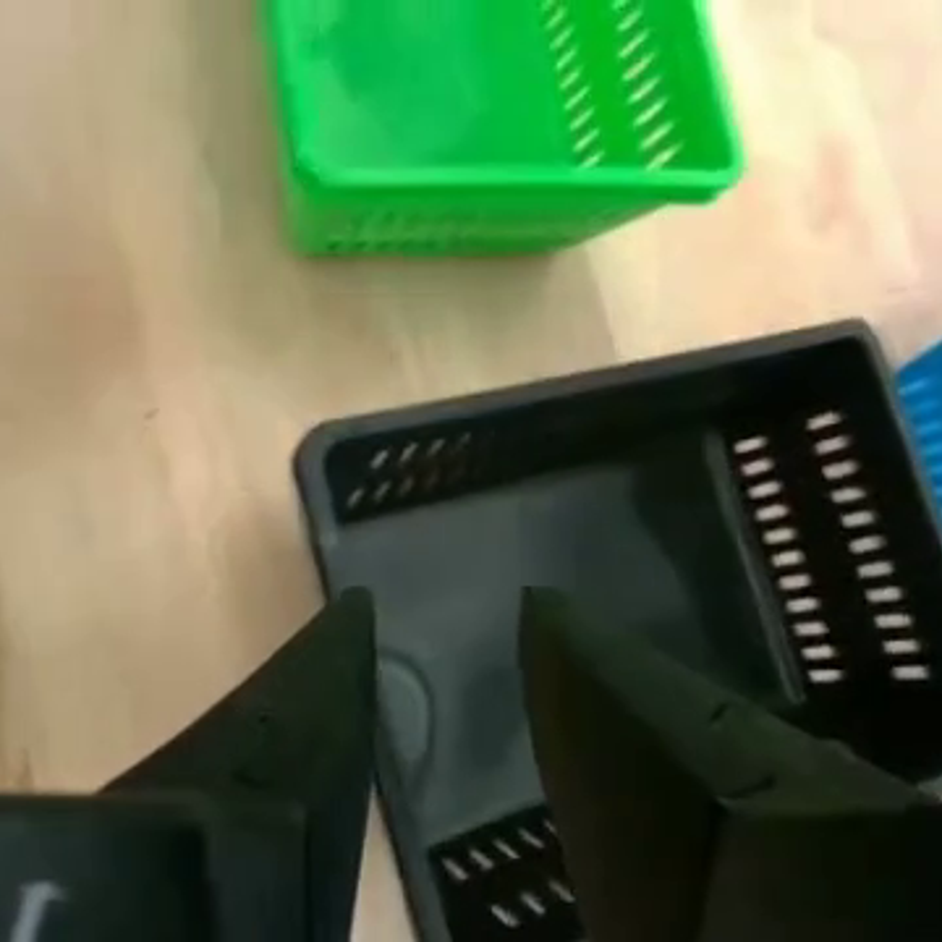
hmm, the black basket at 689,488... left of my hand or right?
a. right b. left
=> a
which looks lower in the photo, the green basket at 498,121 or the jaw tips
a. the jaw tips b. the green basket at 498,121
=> a
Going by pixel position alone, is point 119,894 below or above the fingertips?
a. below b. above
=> a
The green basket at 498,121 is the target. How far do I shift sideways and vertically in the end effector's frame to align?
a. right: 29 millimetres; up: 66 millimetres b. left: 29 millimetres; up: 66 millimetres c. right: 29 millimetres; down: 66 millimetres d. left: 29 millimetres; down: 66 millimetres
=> a
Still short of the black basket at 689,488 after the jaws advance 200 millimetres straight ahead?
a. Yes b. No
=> b
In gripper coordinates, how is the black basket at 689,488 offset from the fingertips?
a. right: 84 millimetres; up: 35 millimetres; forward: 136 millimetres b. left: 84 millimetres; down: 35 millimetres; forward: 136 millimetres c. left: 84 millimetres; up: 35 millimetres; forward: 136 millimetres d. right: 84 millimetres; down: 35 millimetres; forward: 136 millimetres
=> d
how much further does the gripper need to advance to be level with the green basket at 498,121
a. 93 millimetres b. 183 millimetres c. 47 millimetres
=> b
